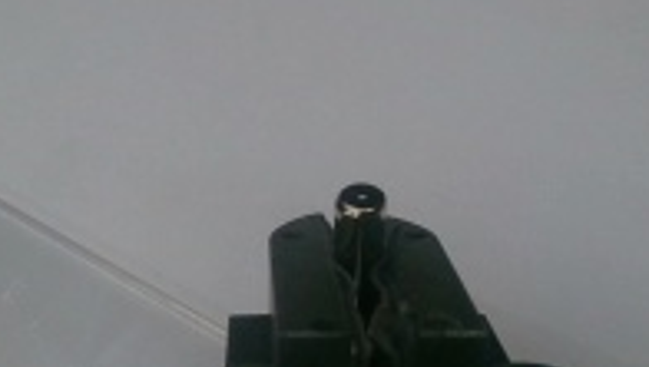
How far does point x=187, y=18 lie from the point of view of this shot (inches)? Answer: It's 9.3 inches away.
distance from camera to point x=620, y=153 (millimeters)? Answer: It's roughly 173 millimeters from the lens.
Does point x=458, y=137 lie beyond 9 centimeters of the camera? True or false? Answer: true
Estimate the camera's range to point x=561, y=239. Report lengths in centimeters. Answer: I'd estimate 15.9 centimeters.
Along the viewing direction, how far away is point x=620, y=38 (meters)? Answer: Its depth is about 0.199 meters.
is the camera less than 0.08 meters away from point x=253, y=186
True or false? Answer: false
